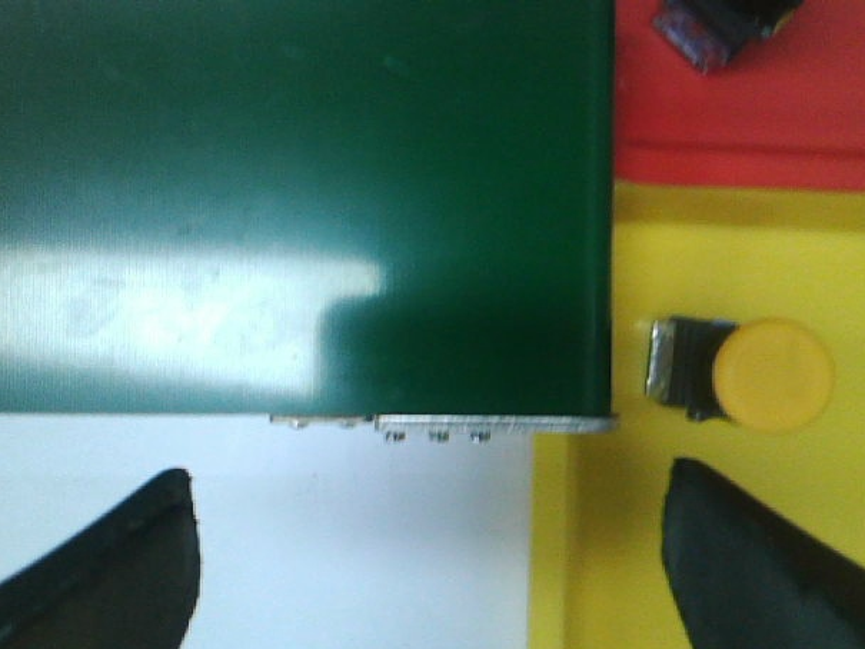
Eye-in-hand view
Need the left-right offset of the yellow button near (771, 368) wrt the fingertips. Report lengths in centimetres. right by 10.3
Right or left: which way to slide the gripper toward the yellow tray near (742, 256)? right
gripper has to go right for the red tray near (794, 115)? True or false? True.
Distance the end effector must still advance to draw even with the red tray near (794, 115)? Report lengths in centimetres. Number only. 21.6
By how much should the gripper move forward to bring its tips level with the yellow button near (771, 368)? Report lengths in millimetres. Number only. 106
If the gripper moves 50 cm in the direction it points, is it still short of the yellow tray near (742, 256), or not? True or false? False.
